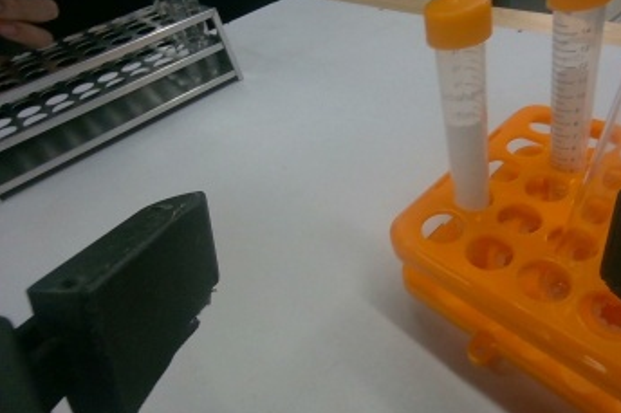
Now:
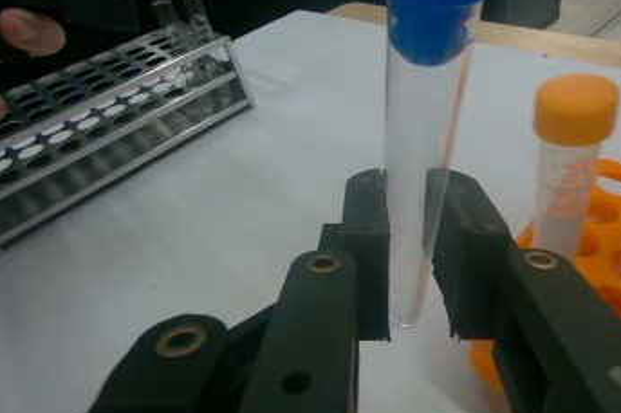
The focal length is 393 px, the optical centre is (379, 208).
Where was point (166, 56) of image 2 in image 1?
[156, 26]
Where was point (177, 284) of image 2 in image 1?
hidden
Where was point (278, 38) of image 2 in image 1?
[271, 20]
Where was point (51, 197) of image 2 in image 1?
[45, 154]
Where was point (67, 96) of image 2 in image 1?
[62, 60]
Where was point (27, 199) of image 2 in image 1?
[23, 155]
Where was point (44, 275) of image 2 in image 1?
[35, 220]
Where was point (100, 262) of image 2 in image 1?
[86, 209]
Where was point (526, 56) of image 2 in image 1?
[501, 33]
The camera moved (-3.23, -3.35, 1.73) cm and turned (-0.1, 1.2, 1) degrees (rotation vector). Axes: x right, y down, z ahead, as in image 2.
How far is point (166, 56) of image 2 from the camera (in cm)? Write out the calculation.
Same point in image 1: (156, 26)
Lens distortion: small
Without the rotation = (156, 26) rotated by (0.1, -1.2, -1) degrees = (142, 27)
Parallax in y = 27 - 56 = -29 px
Pixels from centre = 27 - 208 = -181 px
Depth = (focal length · move down - pixels from centre · move ahead) / parallax = (393 · (-3.35) - (-181) · 1.73) / (-29) = (-1316.55 - (-313.13)) / (-29) = -1003.42 / (-29) = 34.6 cm
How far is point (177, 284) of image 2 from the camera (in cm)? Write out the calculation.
Same point in image 1: hidden, so can't triangulate
Depth by eye ≈ 24.8 cm
